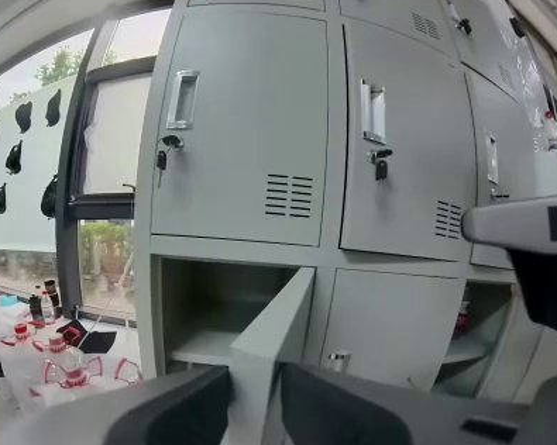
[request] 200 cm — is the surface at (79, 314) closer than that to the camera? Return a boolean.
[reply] True
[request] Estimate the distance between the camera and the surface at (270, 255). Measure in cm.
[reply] 31.1 cm
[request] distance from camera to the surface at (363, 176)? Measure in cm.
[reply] 31.4 cm
